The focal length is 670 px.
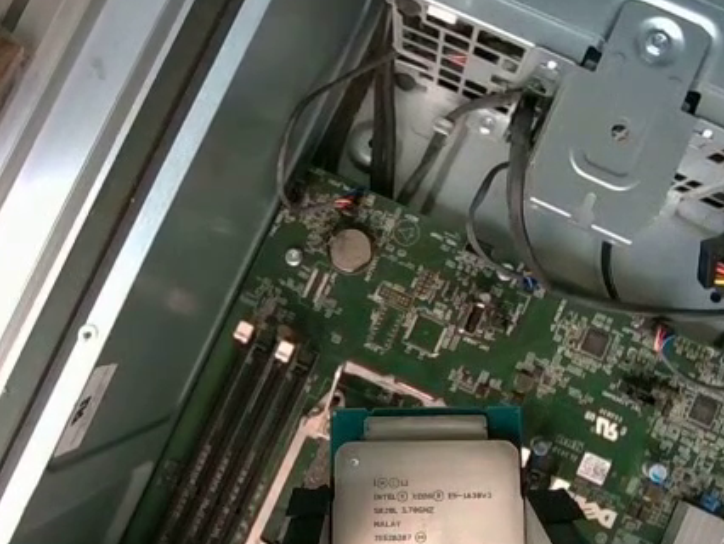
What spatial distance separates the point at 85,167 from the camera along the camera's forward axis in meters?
0.34

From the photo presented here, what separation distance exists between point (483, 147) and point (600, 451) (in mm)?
156

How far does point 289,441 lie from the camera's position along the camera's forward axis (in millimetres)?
318

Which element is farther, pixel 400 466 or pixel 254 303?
pixel 254 303

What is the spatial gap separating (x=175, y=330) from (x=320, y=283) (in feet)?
0.26

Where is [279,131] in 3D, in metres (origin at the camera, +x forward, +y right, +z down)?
(0.275, -0.034, -0.058)

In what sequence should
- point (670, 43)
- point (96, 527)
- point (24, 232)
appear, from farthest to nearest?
point (24, 232)
point (96, 527)
point (670, 43)

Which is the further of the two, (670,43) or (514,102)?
(514,102)

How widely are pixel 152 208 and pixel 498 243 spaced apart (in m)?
0.19

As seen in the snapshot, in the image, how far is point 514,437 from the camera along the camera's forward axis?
0.15 meters

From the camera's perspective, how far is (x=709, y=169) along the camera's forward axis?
0.28 metres

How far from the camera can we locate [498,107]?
1.049 ft

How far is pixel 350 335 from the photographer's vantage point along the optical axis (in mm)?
320

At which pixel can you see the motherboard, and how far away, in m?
[609,347], 0.312 m

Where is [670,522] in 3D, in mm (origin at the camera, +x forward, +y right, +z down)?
(305, 142, 115)

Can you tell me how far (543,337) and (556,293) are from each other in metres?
0.02

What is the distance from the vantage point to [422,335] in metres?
0.32

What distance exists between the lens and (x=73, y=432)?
0.701 ft
